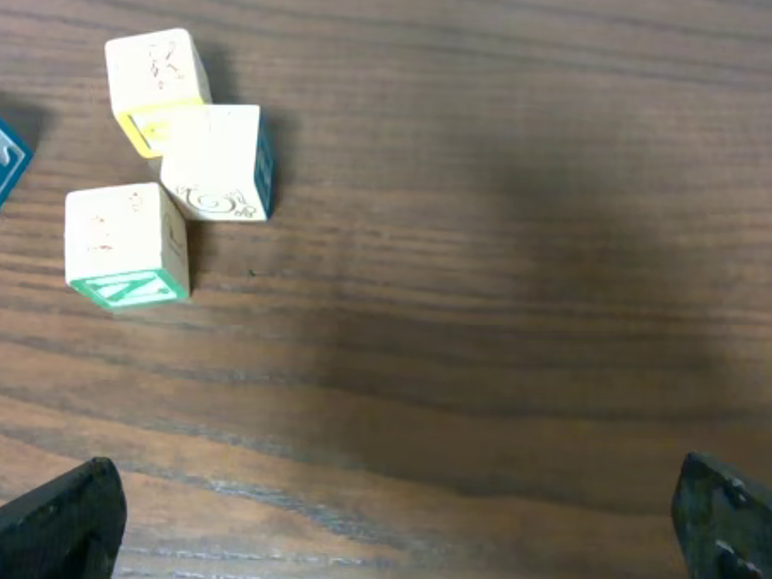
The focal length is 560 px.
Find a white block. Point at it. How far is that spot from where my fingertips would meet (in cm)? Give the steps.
Where the fingertips would meet: at (386, 506), depth ≈ 9.5 cm
White block: at (218, 158), depth ≈ 18.1 cm
Forward = object depth − fingertip depth = 18.1 − 9.5 = 8.6 cm
Right of the fingertips ≈ -5.5 cm
Down from the fingertips ≈ -8.1 cm
Straight-line distance = √(forward² + right² + down²) = √(8.6² + (-5.5)² + (-8.1)²) = 13.0 cm
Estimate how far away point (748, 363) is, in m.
0.196
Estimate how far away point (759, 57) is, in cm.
24.1
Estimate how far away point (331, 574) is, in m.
0.170
